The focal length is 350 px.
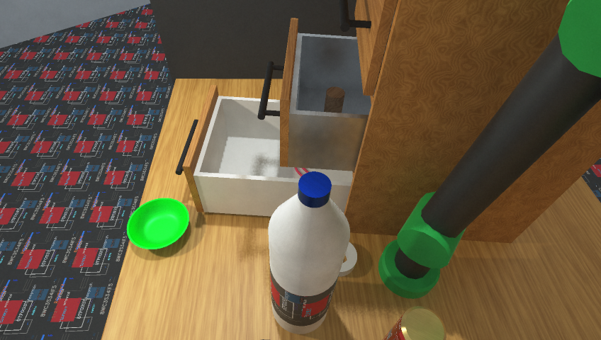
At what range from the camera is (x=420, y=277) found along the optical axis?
0.55 m

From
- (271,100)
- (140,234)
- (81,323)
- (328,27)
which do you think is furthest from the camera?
(81,323)

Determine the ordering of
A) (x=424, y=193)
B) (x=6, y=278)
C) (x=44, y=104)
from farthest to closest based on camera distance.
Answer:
(x=44, y=104) > (x=6, y=278) > (x=424, y=193)

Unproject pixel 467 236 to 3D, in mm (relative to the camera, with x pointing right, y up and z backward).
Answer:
(301, -121, -633)

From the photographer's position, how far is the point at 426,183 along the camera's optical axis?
0.52 metres

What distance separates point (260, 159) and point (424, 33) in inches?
17.72

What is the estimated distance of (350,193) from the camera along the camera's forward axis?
0.55 metres

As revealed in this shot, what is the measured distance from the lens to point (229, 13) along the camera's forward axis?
79.1cm

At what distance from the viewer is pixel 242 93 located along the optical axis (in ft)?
2.90

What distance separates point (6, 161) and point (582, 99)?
1.92 metres

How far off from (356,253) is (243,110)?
0.36 meters

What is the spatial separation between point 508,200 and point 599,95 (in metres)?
0.32

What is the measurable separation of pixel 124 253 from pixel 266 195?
91.2 centimetres

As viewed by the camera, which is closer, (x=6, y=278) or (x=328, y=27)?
(x=328, y=27)

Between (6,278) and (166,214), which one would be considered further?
(6,278)

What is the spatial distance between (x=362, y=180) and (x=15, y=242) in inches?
53.66

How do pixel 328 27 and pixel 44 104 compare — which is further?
pixel 44 104

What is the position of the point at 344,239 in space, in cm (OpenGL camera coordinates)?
(4.5, -7.2, -36.0)

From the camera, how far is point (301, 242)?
33.9 centimetres

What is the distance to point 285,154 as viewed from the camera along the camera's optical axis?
0.51 m

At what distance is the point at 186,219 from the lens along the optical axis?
62.0cm

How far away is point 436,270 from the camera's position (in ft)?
1.85

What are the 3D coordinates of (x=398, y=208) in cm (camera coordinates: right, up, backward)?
(16.1, -6.3, -57.6)
